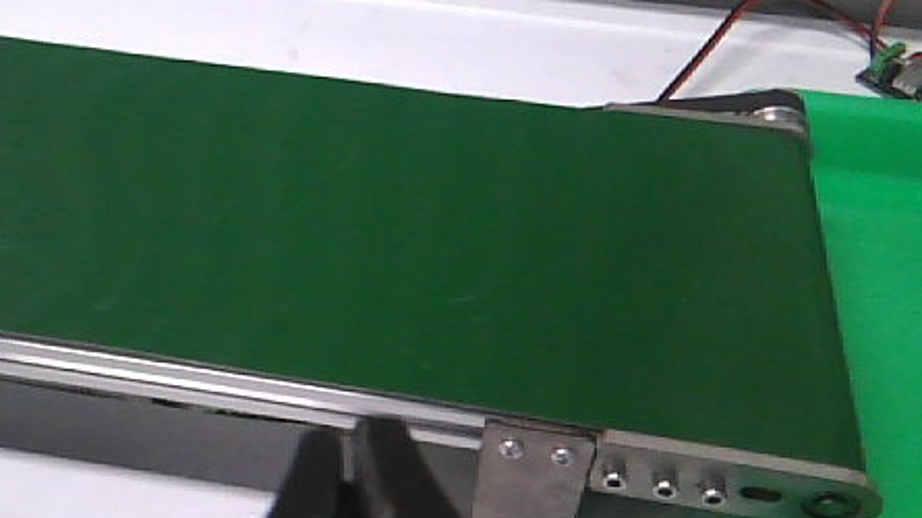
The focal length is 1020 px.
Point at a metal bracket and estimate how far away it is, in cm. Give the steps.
Position in the image: (531, 467)
Endpoints: (480, 476), (580, 493)
Size in pixels = √((580 - 480)² + (493 - 476)²) = 101 px
Real size ≈ 3.1 cm
Depth = focal length × real size / size in pixels = 1020 × 3.1 / 101 = 31.3 cm
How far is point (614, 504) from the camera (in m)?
0.364
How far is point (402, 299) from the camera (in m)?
0.338
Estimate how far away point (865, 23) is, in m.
0.556
